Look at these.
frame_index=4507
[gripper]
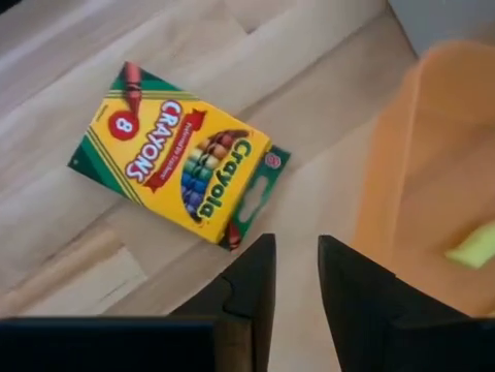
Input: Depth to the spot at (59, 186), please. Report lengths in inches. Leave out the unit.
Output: 8.7
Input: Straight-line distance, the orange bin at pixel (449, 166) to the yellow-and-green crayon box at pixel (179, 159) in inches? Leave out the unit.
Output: 7.0
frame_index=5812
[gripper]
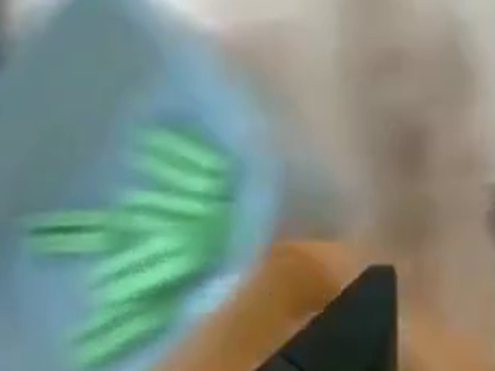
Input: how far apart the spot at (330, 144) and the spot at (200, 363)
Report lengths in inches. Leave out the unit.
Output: 4.4
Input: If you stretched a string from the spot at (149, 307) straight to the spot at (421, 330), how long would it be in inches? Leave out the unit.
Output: 5.4
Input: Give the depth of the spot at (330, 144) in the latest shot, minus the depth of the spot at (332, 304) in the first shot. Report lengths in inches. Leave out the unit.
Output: 9.2
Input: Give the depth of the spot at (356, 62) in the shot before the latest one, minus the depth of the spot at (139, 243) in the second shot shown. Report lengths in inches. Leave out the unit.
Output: -5.7
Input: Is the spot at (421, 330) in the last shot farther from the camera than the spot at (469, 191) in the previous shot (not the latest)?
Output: Yep.
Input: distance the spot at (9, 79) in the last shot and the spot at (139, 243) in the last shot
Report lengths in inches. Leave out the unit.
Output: 3.7
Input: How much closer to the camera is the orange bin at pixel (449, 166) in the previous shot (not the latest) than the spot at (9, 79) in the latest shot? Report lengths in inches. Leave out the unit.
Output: 4.6
